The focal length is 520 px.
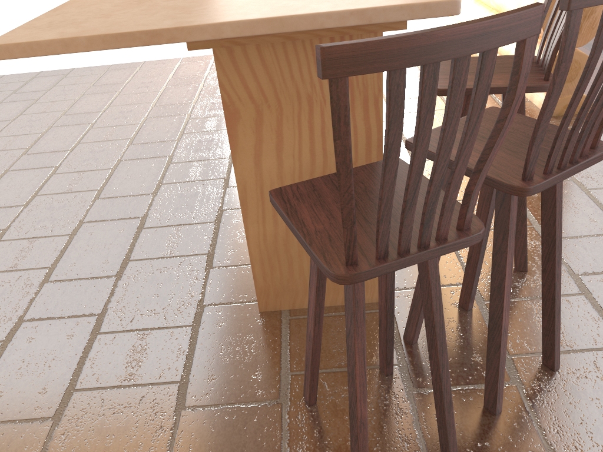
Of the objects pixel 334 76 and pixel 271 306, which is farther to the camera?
pixel 271 306

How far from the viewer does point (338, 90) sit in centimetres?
80

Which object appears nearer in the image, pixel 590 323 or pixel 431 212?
pixel 431 212

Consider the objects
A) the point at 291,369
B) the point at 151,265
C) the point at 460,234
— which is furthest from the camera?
the point at 151,265

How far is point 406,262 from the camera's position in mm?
1089

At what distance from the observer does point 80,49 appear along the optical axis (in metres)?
1.30

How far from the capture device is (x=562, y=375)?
1.84 metres

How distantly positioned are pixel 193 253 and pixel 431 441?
4.90ft

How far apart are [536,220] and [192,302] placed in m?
1.74

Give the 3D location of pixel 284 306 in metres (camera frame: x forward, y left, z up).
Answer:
(2.24, 0.07, -0.34)

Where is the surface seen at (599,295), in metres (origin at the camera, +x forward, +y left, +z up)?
(2.15, -1.23, -0.29)

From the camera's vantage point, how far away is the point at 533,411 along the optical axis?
1.73 metres

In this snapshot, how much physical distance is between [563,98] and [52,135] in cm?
391

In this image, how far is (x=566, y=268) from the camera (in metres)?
2.31

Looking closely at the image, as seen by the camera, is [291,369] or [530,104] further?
[530,104]

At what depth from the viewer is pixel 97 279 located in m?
2.55

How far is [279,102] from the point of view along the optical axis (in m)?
1.75

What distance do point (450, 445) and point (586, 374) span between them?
2.12 ft

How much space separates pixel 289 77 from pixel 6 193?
8.51 ft

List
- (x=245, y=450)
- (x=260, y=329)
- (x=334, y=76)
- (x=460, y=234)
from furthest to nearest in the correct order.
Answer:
(x=260, y=329), (x=245, y=450), (x=460, y=234), (x=334, y=76)

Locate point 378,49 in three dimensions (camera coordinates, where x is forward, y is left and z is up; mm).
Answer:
(771, -114, 260)

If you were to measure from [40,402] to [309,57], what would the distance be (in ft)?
5.18

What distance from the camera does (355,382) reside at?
131 centimetres
